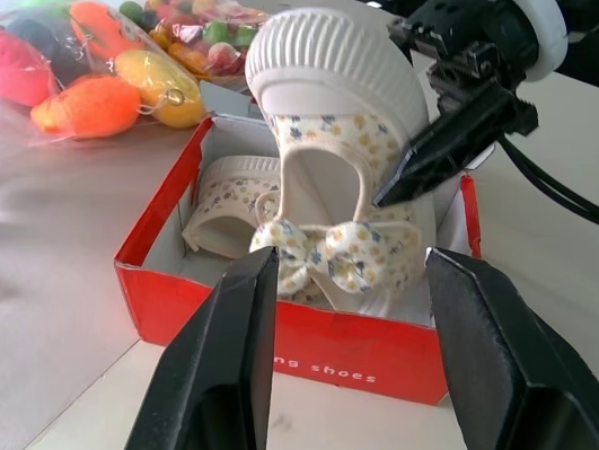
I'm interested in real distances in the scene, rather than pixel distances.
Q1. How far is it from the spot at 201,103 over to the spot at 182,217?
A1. 5.9 in

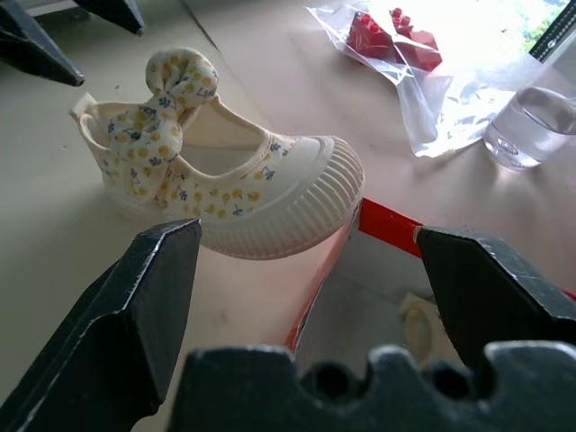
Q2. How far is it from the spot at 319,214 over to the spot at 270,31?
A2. 12.0 in

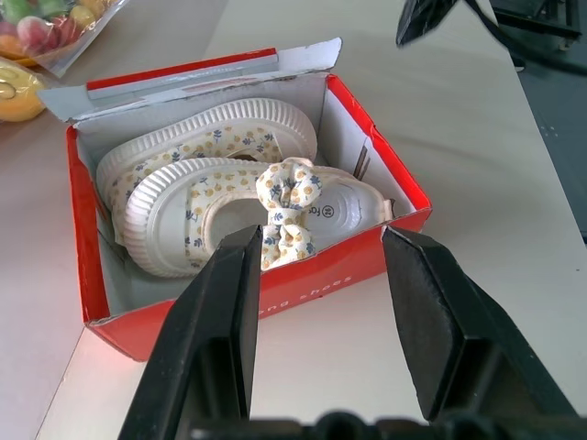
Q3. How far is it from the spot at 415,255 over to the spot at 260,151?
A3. 6.9 in

